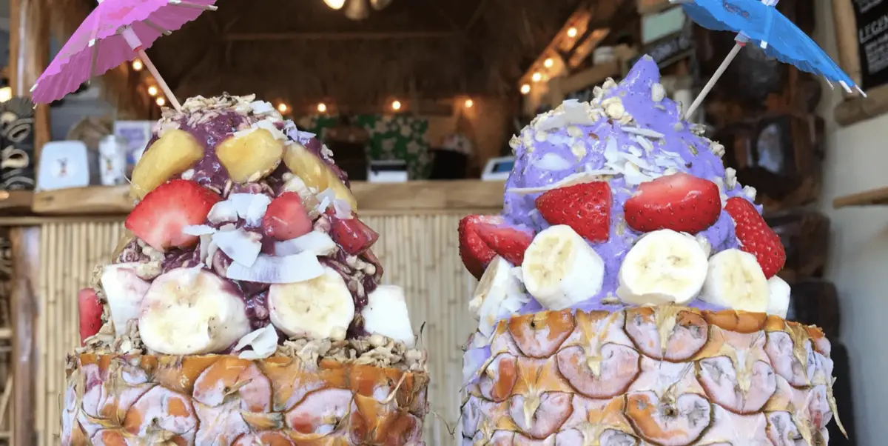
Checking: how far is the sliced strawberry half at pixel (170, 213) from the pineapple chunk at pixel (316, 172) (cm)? 5 cm
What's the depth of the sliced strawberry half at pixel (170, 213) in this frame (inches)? 15 in
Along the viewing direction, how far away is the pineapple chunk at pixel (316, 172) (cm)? 41 cm
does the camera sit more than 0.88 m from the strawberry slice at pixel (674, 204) nope
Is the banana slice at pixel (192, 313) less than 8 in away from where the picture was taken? nope
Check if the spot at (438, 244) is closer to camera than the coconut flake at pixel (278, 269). nope
